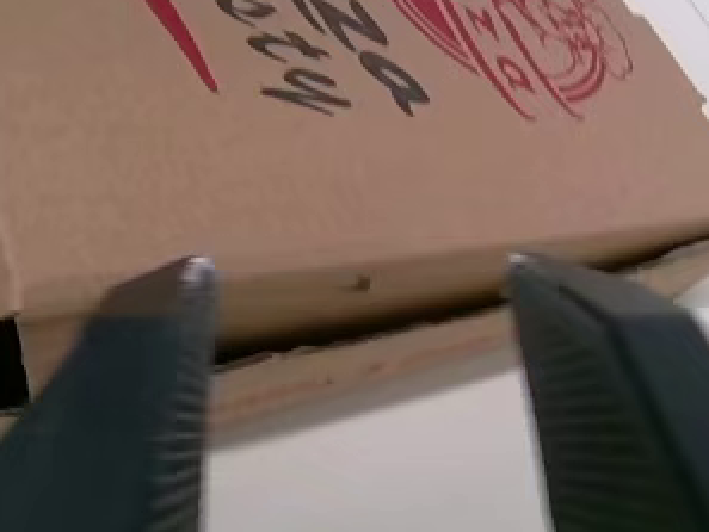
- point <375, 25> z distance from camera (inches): 6.8
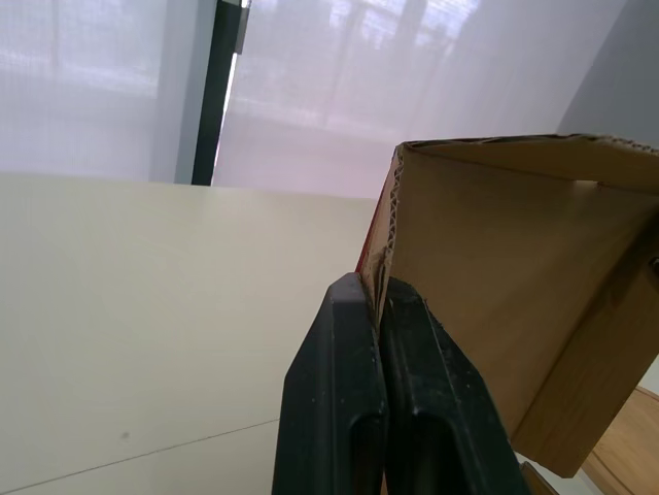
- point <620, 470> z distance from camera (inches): 11.8
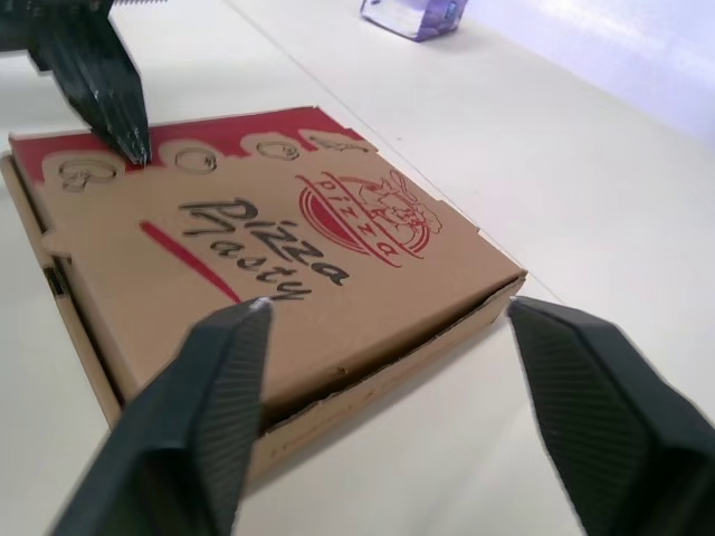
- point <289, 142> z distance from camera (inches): 9.4
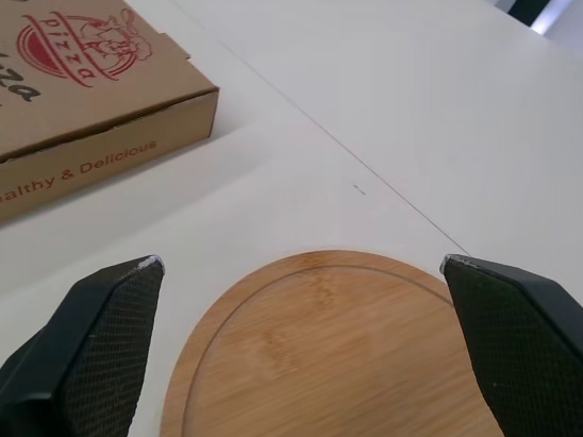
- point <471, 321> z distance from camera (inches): 3.6
